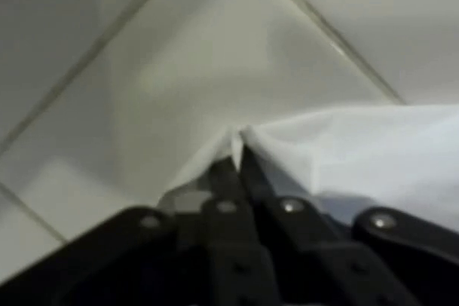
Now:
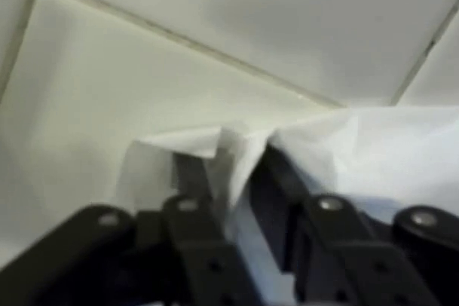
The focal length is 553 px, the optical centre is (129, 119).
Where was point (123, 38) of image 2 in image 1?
[276, 9]
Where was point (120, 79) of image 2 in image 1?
[254, 50]
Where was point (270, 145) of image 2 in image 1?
moved
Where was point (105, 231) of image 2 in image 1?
on the gripper
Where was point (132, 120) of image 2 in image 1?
[245, 95]
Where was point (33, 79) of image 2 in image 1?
[164, 17]
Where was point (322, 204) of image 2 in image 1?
on the gripper
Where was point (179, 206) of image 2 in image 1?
on the gripper
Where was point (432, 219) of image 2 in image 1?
on the gripper
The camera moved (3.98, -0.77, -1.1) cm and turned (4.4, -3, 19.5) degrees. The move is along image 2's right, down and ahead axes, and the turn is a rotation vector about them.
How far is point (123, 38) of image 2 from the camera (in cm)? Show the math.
Match in image 1: (276, 9)
Lens distortion: small
Without the rotation = (276, 9) rotated by (-4.4, 3, -19.5) degrees = (266, 3)
Shift in x = 266 − 123 = 143 px
Pixels from centre = 266 − 129 = 137 px
Depth = (focal length × move right − pixels from centre × move ahead) / shift = (553 × 3.98 − 137 × (-1.1)) / 143 = (2200.94 − (-150.7)) / 143 = 2351.64 / 143 = 16.4 cm
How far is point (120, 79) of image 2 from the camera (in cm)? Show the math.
Match in image 1: (254, 50)
Lens distortion: small
Without the rotation = (254, 50) rotated by (-4.4, 3, -19.5) degrees = (260, 49)
Shift in x = 260 − 120 = 140 px
Pixels from centre = 260 − 129 = 131 px
Depth = (focal length × move right − pixels from centre × move ahead) / shift = (553 × 3.98 − 131 × (-1.1)) / 140 = (2200.94 − (-144.1)) / 140 = 2345.04 / 140 = 16.8 cm
